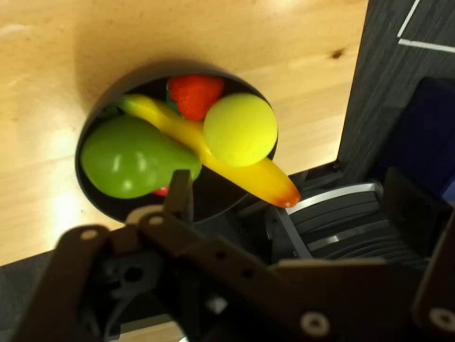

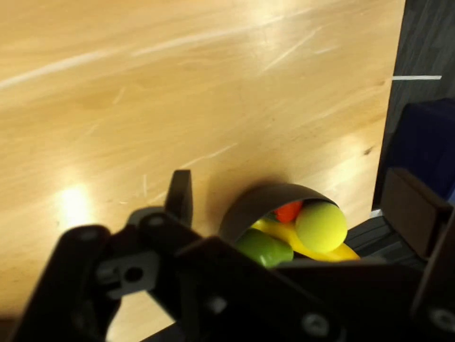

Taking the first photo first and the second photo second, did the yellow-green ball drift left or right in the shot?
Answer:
right
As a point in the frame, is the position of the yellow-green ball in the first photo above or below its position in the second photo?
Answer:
above
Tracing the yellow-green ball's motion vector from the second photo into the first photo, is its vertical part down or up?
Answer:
up
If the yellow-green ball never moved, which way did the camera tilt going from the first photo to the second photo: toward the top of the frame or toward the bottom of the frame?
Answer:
toward the top of the frame
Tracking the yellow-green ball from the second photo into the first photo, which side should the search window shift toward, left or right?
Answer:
left
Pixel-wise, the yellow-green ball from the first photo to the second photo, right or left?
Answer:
right
